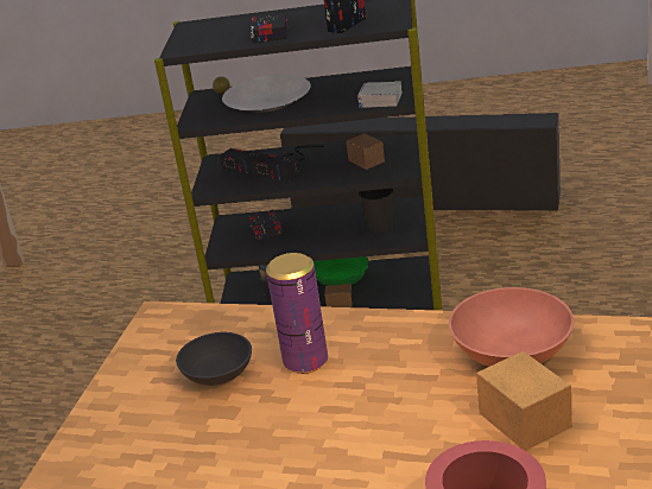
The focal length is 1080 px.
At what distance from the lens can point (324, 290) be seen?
276.9 centimetres

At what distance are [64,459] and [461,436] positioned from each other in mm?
423

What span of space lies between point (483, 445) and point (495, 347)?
0.22 meters

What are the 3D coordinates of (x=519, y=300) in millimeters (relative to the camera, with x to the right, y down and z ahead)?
(221, 65, 1258)

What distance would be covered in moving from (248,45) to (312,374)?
1261mm

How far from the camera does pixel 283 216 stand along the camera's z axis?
2.77 meters

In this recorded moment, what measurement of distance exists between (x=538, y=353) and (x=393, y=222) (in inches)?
60.24

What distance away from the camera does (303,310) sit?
46.90 inches

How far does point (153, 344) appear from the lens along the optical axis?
1.33 metres

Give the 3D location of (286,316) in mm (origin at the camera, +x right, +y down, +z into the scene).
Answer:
(-43, 79, 1195)

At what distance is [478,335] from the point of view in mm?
1244

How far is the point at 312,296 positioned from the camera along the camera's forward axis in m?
1.19

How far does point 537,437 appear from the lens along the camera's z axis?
3.557 feet

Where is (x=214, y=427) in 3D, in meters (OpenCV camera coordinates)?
(-0.121, 0.199, 1.172)

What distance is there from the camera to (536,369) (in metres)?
1.11

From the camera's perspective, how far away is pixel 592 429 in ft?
3.61
